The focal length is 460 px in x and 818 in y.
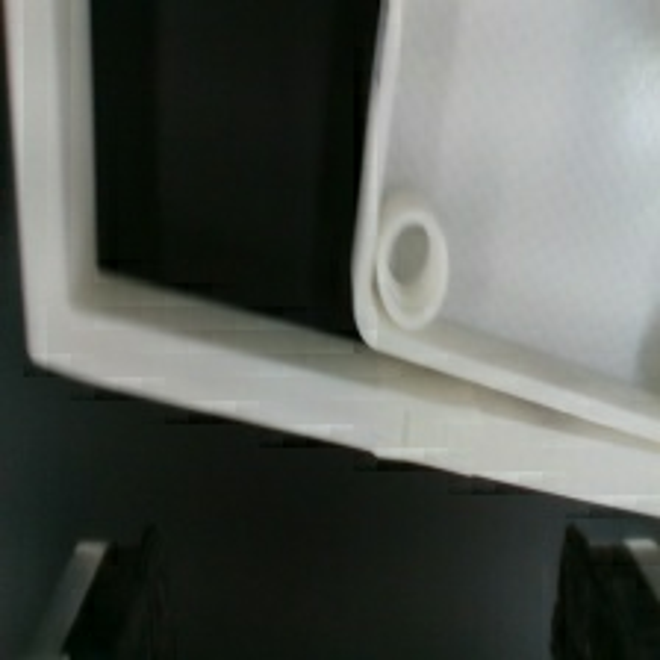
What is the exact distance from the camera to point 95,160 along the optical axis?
0.238 meters

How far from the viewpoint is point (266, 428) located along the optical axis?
0.270m

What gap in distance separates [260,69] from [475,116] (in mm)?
106

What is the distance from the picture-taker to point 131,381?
231 millimetres

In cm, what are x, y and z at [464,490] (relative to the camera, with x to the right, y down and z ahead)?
(7.7, 5.5, 27.6)

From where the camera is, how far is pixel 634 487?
0.795 feet

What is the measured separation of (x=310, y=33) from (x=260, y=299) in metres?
0.082

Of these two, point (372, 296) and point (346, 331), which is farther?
point (346, 331)

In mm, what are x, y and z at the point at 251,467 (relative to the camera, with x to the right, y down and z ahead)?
(-49, 47, 276)

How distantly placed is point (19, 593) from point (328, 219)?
242 mm

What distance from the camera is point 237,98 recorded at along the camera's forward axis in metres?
0.231

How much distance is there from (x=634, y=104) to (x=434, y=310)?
4.43 inches

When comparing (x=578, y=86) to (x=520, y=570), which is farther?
(x=520, y=570)

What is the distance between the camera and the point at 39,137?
208 mm

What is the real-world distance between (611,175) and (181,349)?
0.219 metres

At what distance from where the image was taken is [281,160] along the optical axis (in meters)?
0.237

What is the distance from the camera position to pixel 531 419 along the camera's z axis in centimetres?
23.7

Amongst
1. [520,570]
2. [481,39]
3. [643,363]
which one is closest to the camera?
[481,39]

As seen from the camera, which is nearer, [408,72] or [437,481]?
[408,72]

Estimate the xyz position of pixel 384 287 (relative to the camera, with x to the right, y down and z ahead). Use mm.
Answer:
(24, -10, 222)

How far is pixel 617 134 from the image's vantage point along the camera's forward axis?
229 mm

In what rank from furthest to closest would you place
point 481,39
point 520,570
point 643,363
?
point 520,570 → point 643,363 → point 481,39

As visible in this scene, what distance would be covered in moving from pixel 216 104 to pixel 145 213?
0.051 m
